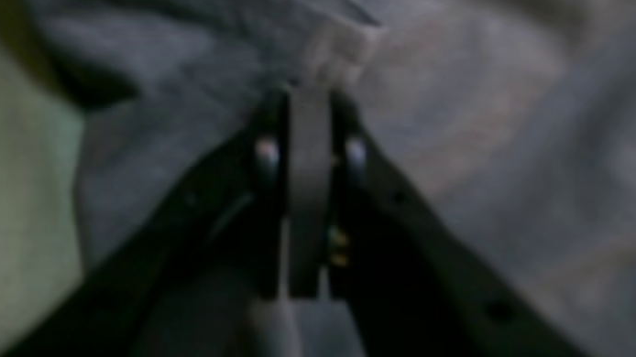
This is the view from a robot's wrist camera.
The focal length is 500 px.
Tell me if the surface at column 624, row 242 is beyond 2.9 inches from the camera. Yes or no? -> Yes.
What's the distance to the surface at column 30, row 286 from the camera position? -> The surface at column 30, row 286 sits about 14.2 centimetres away.
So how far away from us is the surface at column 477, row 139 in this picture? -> About 15.5 centimetres.
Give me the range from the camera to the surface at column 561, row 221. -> Roughly 15.6 centimetres.
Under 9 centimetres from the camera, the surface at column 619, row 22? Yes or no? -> No.
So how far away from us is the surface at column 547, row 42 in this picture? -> Looks like 15.5 centimetres.
